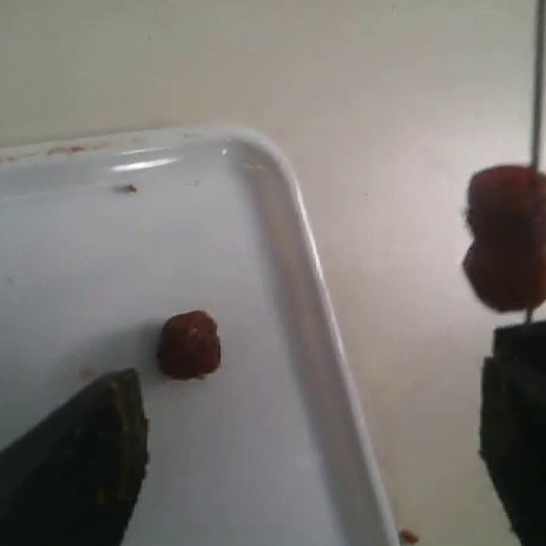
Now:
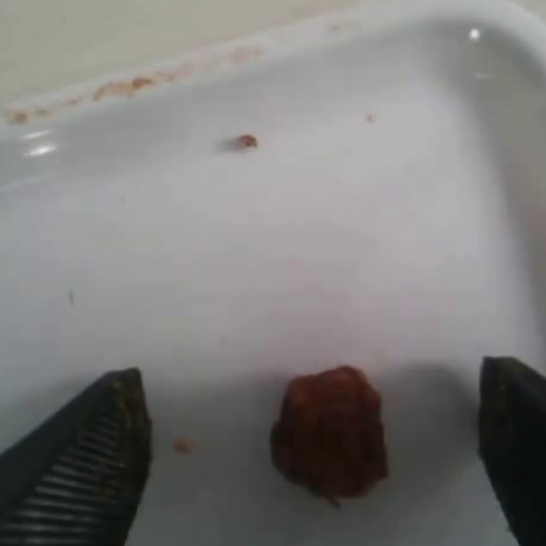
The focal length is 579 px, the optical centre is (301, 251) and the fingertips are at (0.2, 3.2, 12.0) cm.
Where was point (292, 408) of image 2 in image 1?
[174, 332]
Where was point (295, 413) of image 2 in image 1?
[178, 333]
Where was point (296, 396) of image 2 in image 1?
[176, 325]
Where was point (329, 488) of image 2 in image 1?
[198, 371]
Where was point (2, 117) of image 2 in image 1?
out of view
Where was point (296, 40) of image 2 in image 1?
[165, 138]
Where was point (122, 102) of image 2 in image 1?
[64, 158]
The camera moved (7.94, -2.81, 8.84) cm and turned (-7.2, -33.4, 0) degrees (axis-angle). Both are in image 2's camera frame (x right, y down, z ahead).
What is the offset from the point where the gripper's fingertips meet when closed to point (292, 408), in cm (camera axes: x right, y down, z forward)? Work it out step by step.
In image 1: (174, 332)
Lens distortion: small
With the camera's turn undone = (174, 332) rotated by (7.2, 33.4, 0) degrees = (524, 259)
Disparity in x = 524 - 292 = 232 px
Pixels from centre = 524 - 301 = 223 px
Depth = (focal length * move right - pixels from centre * move ahead) / disparity = (579 * 7.94 - 223 * 8.84) / 232 = (4597.26 - 1971.32) / 232 = 2625.94 / 232 = 11.3 cm
Right of the camera = (x - centre x) * depth / focal length = (292 - 301) * 11.3 / 579 = -0.2 cm
Down from the camera = (y - centre y) * depth / focal length = (408 - 251) * 11.3 / 579 = 3.1 cm
Offset = (right, down, depth) - fingertips = (-0.2, 3.1, 11.3) - (0.2, 3.2, 12.0) = (-0.4, -0.1, -0.7) cm
Is that point where the fingertips would close? yes
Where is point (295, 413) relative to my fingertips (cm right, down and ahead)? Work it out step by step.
In image 1: (178, 333)
Lens distortion: small
With the camera's turn undone = (178, 333) rotated by (7.2, 33.4, 0) degrees = (528, 260)
Disparity in x = 528 - 295 = 233 px
Pixels from centre = 528 - 301 = 227 px
Depth = (focal length * move right - pixels from centre * move ahead) / disparity = (579 * 7.94 - 227 * 8.84) / 233 = (4597.26 - 2006.68) / 233 = 2590.58 / 233 = 11.1 cm
Right of the camera = (x - centre x) * depth / focal length = (295 - 301) * 11.1 / 579 = -0.1 cm
Down from the camera = (y - centre y) * depth / focal length = (413 - 251) * 11.1 / 579 = 3.1 cm
Offset = (right, down, depth) - fingertips = (-0.1, 3.1, 11.1) - (0.2, 3.2, 12.0) = (-0.3, -0.1, -0.9) cm
Is that point where the fingertips would close? yes
